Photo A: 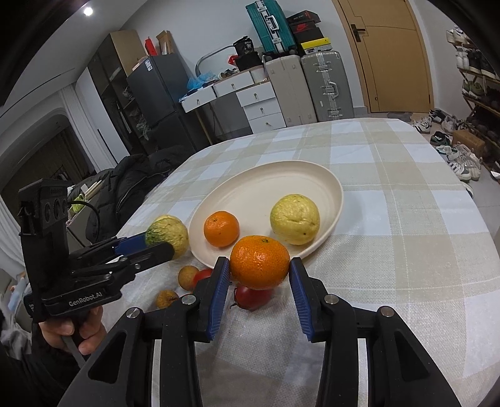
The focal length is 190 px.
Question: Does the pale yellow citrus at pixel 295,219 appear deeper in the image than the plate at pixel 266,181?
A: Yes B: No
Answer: B

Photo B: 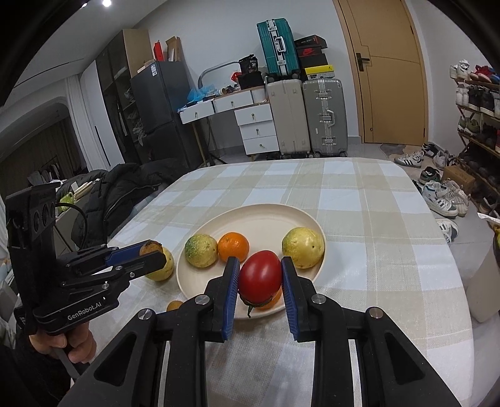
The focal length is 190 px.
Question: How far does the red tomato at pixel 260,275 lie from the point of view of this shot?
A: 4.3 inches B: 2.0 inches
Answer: A

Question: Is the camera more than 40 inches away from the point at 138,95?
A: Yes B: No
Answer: A

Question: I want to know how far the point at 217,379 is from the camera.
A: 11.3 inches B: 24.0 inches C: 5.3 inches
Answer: C

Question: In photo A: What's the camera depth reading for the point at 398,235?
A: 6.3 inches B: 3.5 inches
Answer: A

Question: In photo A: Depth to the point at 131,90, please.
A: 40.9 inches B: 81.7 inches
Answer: B

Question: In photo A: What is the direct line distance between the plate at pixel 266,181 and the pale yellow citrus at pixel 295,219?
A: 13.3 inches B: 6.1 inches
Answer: B

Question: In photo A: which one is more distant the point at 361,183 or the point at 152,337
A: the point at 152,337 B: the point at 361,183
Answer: B

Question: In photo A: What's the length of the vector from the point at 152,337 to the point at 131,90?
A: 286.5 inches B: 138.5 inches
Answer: B

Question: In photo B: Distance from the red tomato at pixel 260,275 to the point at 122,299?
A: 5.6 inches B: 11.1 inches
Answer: B

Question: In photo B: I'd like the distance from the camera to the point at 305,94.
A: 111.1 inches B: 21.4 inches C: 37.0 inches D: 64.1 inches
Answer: D

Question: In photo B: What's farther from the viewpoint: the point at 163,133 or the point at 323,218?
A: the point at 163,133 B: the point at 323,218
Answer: A

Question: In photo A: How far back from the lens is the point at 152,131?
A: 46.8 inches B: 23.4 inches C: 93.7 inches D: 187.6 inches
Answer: C

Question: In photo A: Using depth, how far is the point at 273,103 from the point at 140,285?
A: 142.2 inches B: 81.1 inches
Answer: B

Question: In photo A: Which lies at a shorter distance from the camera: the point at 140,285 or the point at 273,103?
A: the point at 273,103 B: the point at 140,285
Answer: B

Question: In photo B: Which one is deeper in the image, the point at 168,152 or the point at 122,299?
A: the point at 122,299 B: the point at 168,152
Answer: B

